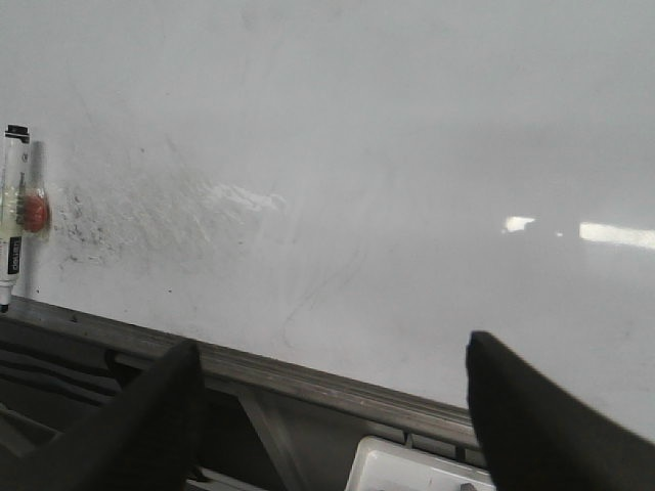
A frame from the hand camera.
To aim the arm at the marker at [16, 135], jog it 22.5 cm left and 1.0 cm up.
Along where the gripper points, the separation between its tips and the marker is 27.4 cm.
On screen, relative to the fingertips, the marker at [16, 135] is higher.
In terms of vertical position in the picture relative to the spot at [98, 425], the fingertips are further up.
